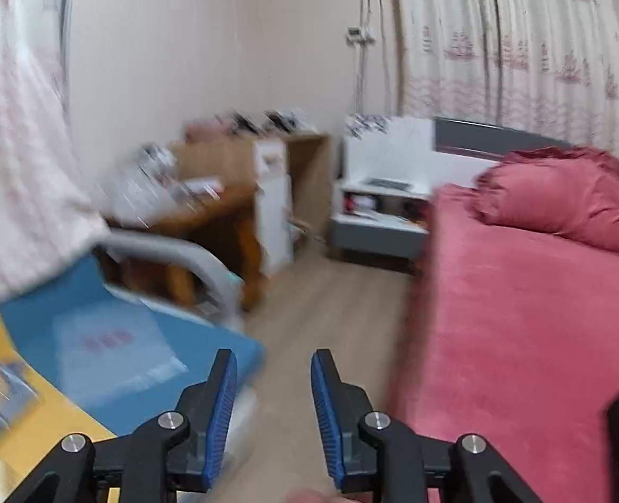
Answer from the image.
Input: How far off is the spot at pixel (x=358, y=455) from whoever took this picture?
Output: The camera is 67 mm from the spot at pixel (x=358, y=455).
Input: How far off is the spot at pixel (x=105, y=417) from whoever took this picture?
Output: The camera is 439 mm from the spot at pixel (x=105, y=417).
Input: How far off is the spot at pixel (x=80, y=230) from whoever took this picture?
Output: The camera is 773 mm from the spot at pixel (x=80, y=230).
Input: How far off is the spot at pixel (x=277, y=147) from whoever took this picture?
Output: The camera is 1498 mm from the spot at pixel (x=277, y=147).
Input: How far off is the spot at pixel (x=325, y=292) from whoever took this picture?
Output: The camera is 1614 mm from the spot at pixel (x=325, y=292).
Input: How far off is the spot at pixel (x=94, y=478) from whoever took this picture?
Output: The camera is 52 mm from the spot at pixel (x=94, y=478).
